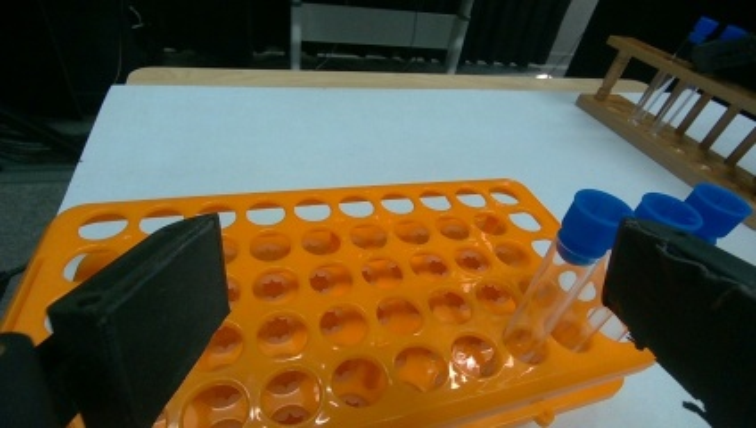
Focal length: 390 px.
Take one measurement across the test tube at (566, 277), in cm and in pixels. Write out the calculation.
Physical size ≈ 1.3 cm
Edges: (543, 264), (581, 286)
Size in the image = √((581 − 543)² + (286 − 264)²) = 44 px
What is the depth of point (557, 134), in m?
0.419
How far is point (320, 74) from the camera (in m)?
0.499
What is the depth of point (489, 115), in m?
0.431
